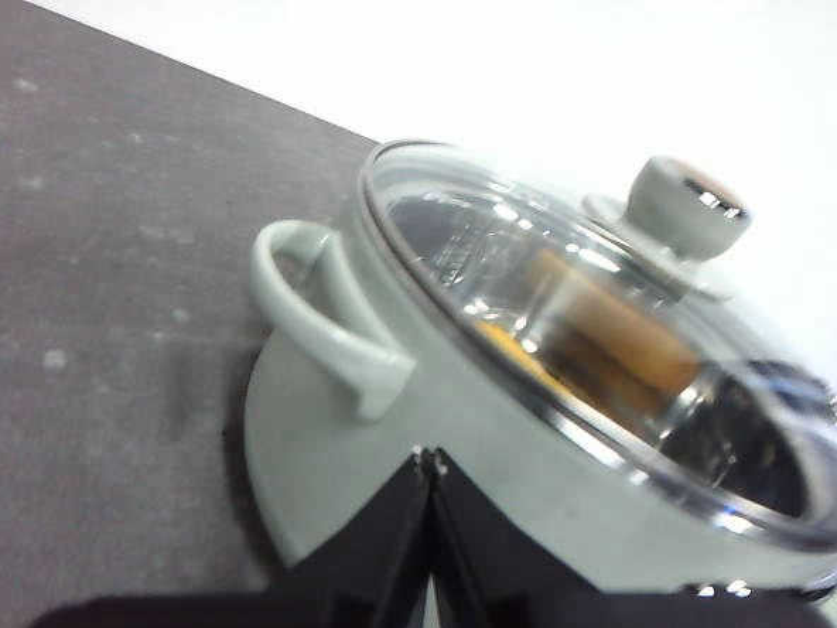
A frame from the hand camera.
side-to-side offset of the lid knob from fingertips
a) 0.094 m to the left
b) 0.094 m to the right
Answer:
b
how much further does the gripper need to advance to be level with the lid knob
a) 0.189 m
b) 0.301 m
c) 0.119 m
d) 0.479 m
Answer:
c
